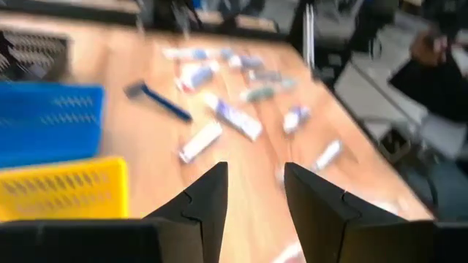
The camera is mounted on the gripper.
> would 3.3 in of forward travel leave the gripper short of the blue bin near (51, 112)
yep
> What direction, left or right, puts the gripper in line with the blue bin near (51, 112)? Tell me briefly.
The blue bin near (51, 112) lies to the gripper's left.
